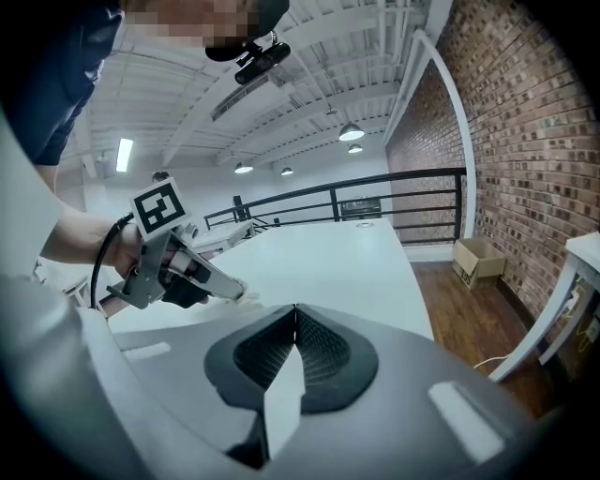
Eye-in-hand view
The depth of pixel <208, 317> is 203 mm.
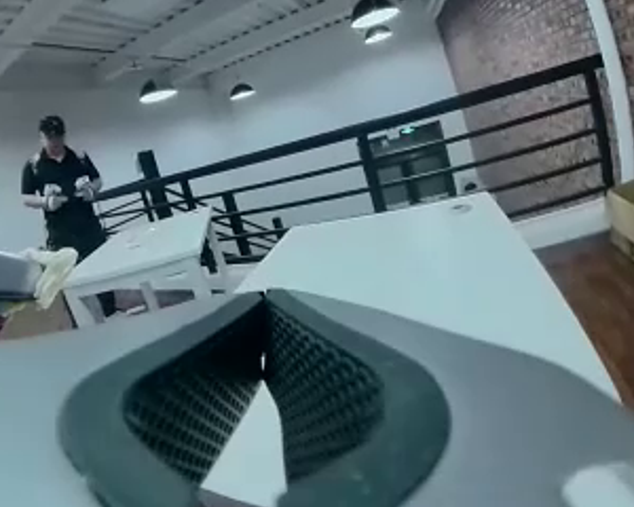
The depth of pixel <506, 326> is 423 mm.
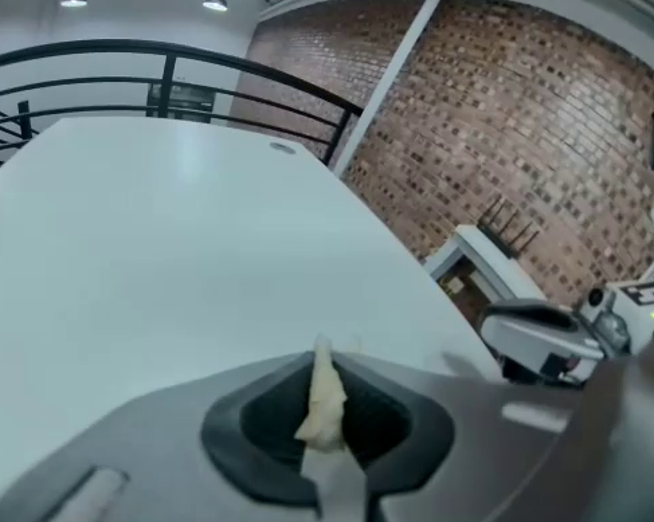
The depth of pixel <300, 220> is 252 mm.
